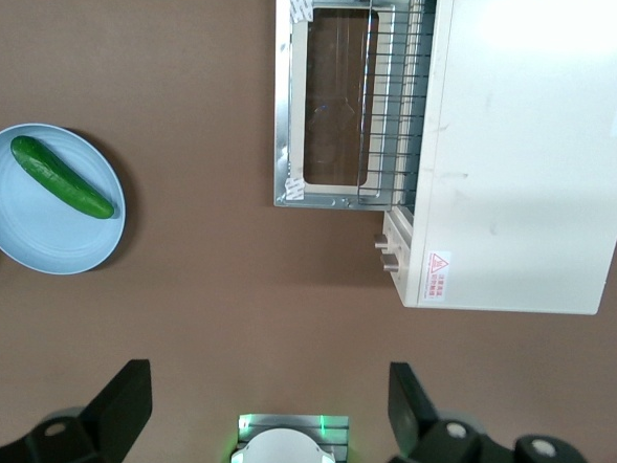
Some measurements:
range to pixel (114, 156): 58.0 cm
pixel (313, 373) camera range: 69.4 cm
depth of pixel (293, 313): 65.9 cm
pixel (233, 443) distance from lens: 74.2 cm
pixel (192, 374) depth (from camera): 69.5 cm
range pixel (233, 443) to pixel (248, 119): 57.7 cm
